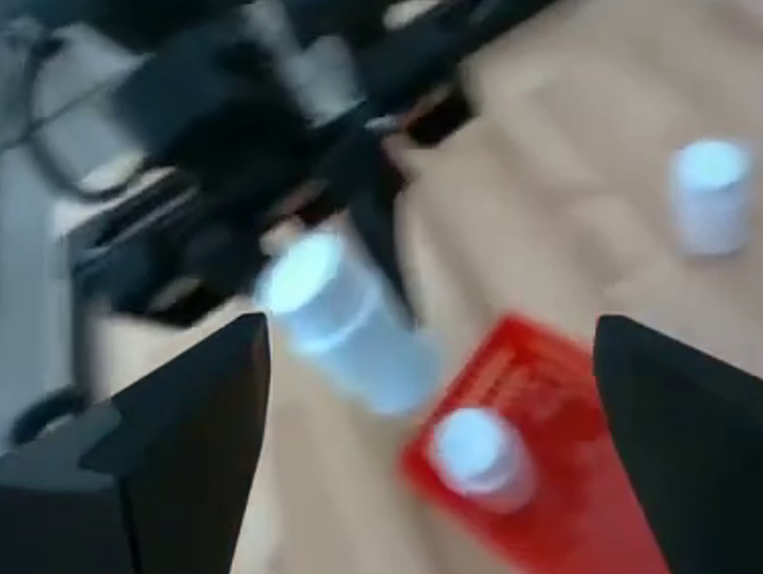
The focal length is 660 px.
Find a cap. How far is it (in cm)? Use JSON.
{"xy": [317, 285], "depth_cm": 22.2}
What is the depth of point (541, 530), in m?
0.360
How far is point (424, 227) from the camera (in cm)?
51.8
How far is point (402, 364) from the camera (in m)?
0.244
